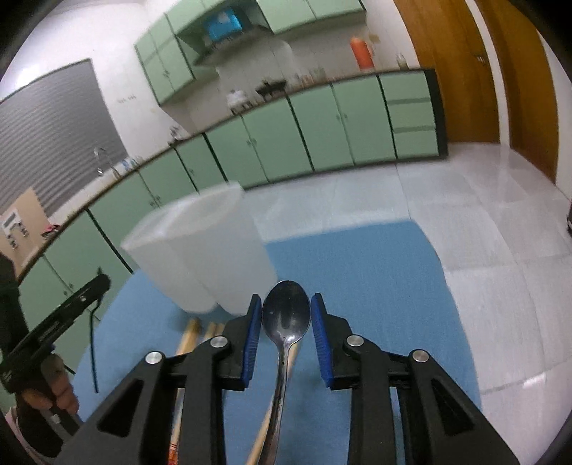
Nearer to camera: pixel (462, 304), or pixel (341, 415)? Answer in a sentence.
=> Comparing pixel (462, 304) and pixel (341, 415), the smaller distance from the camera belongs to pixel (341, 415).
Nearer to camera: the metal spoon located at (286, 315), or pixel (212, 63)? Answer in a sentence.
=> Comparing the metal spoon located at (286, 315) and pixel (212, 63), the smaller distance from the camera belongs to the metal spoon located at (286, 315).
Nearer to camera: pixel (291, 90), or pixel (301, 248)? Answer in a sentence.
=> Comparing pixel (291, 90) and pixel (301, 248), the smaller distance from the camera belongs to pixel (301, 248).
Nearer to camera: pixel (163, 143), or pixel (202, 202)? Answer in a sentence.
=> Comparing pixel (163, 143) and pixel (202, 202), the smaller distance from the camera belongs to pixel (202, 202).
